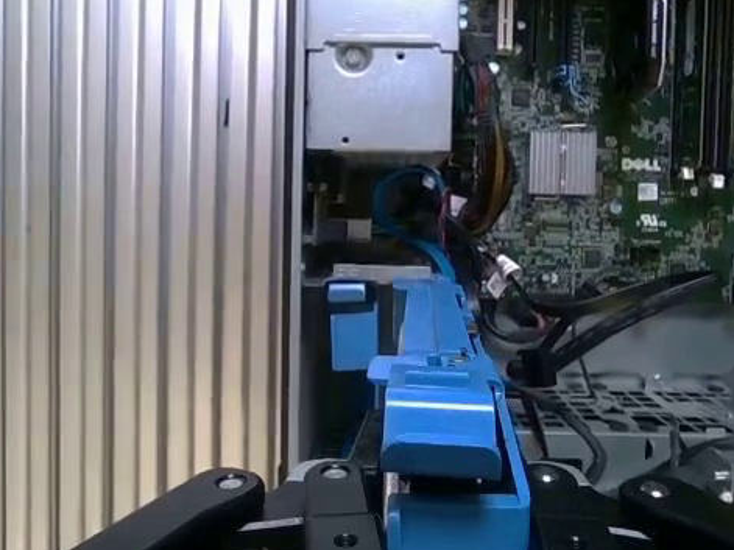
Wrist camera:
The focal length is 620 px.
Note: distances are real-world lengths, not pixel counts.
Between point (711, 253) and point (645, 424), the distance is 13.4 cm.
Between point (504, 460) and point (409, 507), the distance is 2.5 cm.
Between point (650, 522) and point (181, 460), the distance is 40.3 cm.
